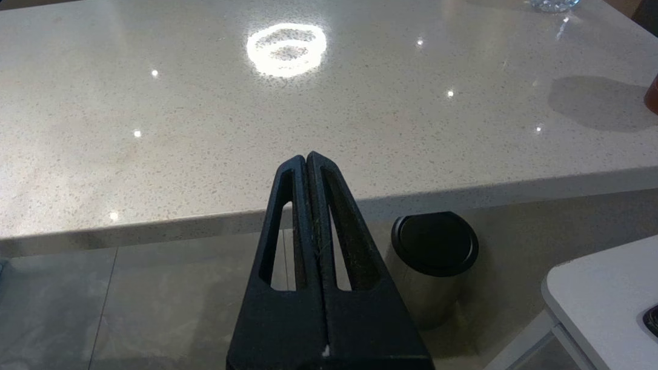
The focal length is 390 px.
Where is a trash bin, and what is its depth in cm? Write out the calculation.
Location: (434, 236)
Edge pixels: (405, 274), (473, 263)
Apparent span = √((473 - 405)² + (274 - 263)²) = 69 px
Physical span ≈ 15.7 cm
Depth = focal length × physical span / apparent span = 390 × 15.7 / 69 = 88.7 cm
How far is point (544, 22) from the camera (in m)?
0.56
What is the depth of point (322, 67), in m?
0.54
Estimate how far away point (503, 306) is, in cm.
88.3
